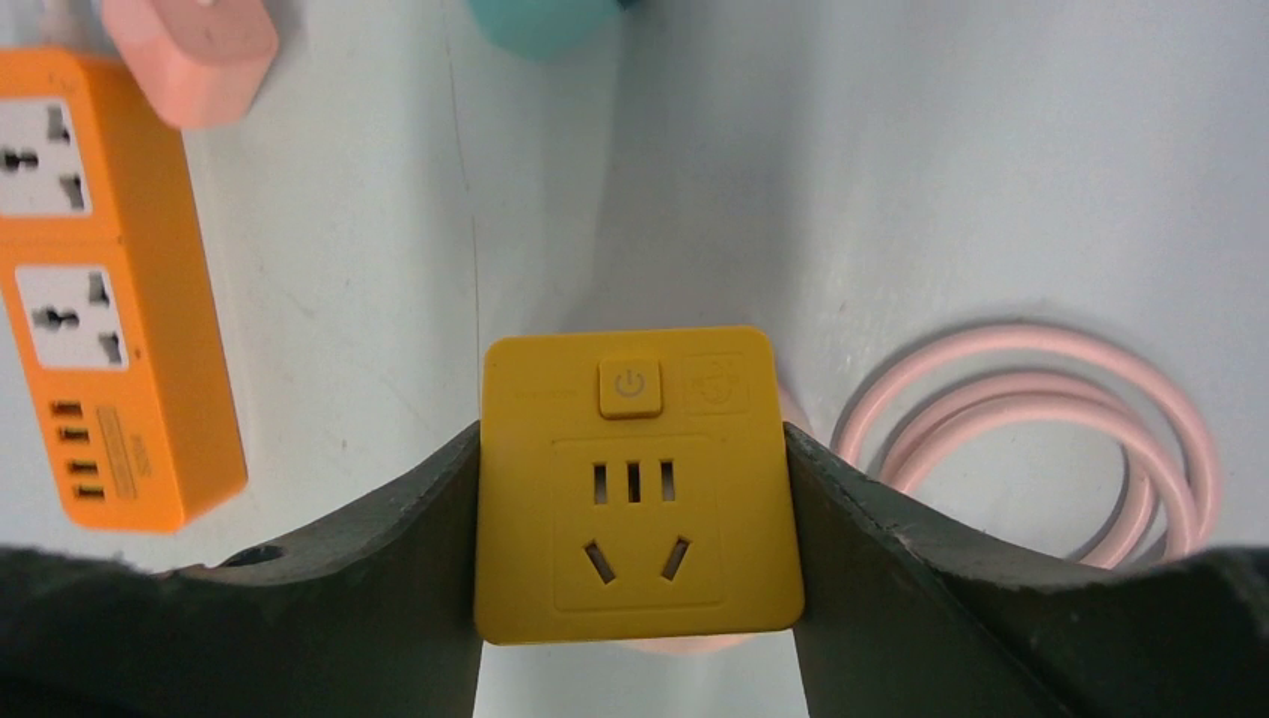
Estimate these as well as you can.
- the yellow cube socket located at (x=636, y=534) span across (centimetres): 5.6
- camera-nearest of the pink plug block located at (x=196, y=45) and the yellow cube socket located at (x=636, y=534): yellow cube socket
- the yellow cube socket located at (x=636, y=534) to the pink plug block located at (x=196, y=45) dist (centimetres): 17.1
